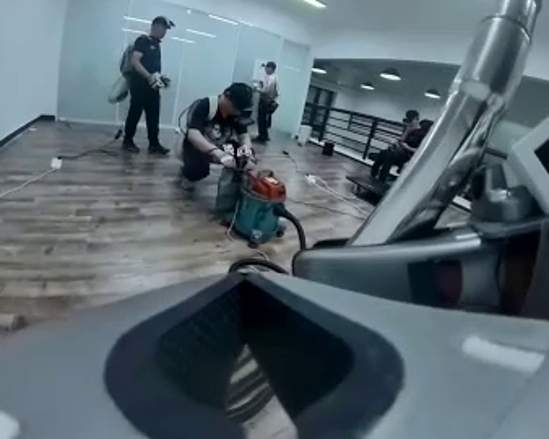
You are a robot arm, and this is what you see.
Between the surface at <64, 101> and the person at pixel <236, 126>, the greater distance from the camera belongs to the surface at <64, 101>.
